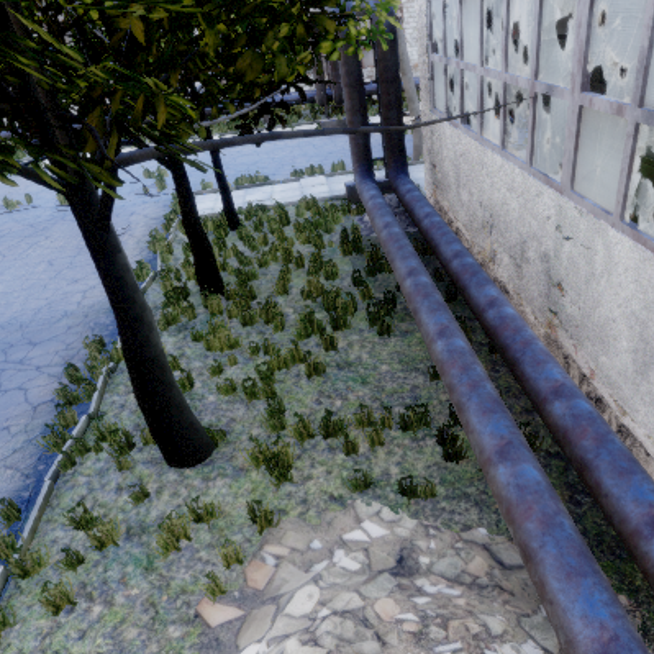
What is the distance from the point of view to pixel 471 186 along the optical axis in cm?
1167

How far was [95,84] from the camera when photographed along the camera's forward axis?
3887 millimetres

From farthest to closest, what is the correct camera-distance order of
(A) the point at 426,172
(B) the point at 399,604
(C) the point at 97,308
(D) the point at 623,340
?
(A) the point at 426,172, (C) the point at 97,308, (D) the point at 623,340, (B) the point at 399,604

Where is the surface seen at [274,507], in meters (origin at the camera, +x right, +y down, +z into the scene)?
(-0.66, 2.37, 6.74)

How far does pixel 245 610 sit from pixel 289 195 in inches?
625

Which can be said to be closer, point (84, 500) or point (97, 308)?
point (84, 500)

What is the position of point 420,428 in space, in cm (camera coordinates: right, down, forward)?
(141, 152, 756)

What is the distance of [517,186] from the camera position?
899cm

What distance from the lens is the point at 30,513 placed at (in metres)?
7.48

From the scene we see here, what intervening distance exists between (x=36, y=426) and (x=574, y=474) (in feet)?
27.9

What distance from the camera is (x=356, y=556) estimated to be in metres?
5.80

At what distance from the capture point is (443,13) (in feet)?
39.8

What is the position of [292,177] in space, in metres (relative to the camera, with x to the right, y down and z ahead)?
(-1.11, -5.46, 21.00)

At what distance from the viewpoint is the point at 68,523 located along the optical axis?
283 inches

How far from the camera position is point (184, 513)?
21.5ft

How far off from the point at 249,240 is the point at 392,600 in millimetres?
12277

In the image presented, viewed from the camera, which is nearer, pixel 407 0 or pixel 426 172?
pixel 426 172

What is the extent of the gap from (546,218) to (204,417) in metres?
6.26

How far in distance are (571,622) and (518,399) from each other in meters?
4.52

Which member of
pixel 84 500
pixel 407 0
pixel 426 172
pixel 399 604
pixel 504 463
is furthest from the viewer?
pixel 407 0

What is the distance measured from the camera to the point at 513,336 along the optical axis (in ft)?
23.1

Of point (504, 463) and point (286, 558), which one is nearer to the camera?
point (504, 463)

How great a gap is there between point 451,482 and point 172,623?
3.62 metres
